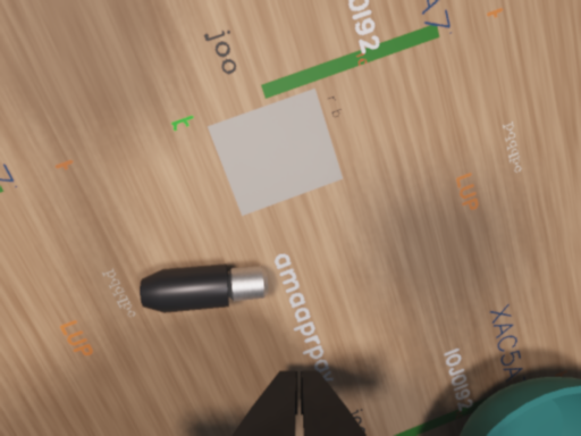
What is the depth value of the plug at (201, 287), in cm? It's about 13.9 cm away.
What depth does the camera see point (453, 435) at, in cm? It's 18.7 cm away.
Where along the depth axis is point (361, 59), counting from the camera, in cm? Looks like 14.3 cm.
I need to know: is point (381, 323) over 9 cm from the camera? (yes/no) yes
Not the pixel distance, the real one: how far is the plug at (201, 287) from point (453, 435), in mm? They're about 136 mm apart.
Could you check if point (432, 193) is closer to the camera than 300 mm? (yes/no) yes
